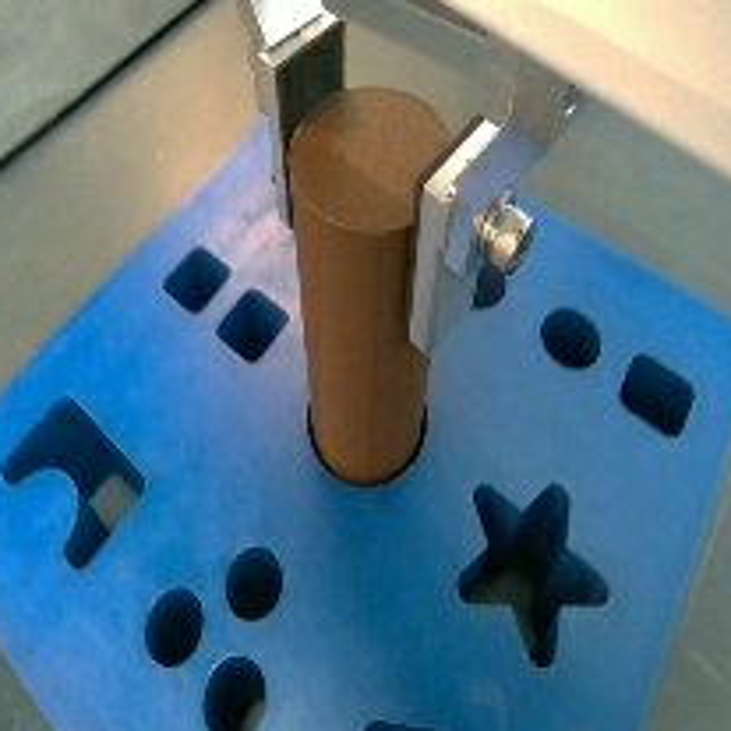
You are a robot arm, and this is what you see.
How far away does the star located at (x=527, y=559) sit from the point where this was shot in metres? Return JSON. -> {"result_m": 0.221}
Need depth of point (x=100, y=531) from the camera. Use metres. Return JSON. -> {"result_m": 0.205}
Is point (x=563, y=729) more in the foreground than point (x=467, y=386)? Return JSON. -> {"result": true}
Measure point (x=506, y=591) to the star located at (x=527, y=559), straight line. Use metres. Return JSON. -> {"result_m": 0.013}
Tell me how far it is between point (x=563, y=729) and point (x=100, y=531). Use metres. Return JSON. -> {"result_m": 0.167}
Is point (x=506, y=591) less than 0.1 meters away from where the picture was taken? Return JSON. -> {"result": false}
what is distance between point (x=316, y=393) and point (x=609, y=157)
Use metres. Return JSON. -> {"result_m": 0.252}
